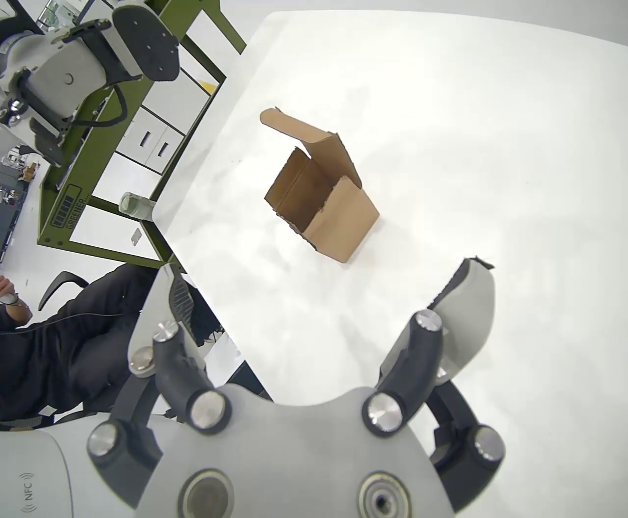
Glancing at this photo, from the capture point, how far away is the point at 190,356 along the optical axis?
0.077 meters

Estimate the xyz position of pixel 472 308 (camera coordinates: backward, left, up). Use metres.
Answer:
(-0.074, -0.056, -0.018)

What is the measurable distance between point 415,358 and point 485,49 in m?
0.404

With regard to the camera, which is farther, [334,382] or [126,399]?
[334,382]

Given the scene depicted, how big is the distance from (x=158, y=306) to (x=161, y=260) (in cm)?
78.3

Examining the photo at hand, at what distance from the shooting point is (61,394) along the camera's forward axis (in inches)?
27.63

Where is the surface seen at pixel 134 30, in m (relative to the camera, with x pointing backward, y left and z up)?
(-0.162, 0.123, 0.167)

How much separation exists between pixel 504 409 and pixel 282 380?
259 mm

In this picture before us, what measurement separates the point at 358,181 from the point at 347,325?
0.180m

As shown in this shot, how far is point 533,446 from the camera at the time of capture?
0.186 m

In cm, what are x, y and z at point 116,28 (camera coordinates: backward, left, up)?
(-15.9, 13.6, 16.8)

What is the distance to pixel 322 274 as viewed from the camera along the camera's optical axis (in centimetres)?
33.2

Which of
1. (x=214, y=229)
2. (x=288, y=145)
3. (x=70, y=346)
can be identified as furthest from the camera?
(x=70, y=346)

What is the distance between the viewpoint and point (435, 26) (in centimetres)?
30.6

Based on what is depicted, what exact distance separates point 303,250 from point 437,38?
0.358 meters

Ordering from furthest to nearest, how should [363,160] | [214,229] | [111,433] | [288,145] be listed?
[214,229] → [288,145] → [363,160] → [111,433]

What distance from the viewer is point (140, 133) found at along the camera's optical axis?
5.965 ft

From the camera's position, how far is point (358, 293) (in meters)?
0.301

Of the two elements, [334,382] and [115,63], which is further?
[334,382]

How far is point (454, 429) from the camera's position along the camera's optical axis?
71 mm

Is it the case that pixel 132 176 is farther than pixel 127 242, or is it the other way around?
pixel 132 176

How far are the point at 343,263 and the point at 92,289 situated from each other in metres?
0.904

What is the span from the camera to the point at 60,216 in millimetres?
495
